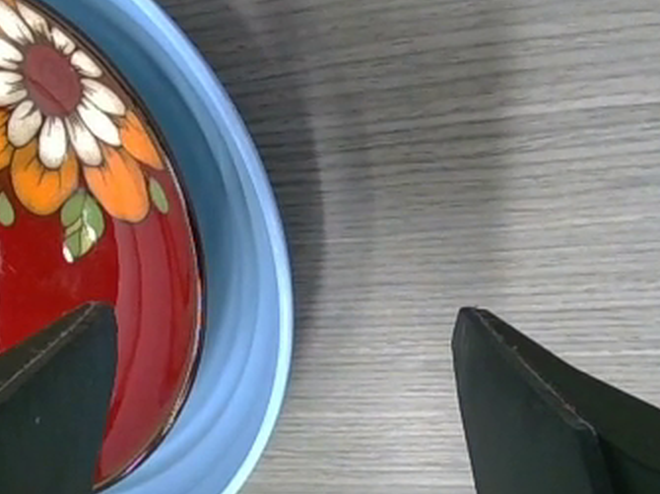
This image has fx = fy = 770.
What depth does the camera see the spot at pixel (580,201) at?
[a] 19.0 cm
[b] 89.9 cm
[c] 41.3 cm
a
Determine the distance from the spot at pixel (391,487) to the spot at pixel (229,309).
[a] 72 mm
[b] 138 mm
a
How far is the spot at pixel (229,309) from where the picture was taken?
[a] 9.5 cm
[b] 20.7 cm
b
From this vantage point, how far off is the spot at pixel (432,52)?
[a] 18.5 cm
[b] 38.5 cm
a
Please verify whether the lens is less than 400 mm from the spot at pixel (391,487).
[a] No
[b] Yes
b
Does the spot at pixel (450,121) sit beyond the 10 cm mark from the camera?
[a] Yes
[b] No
a
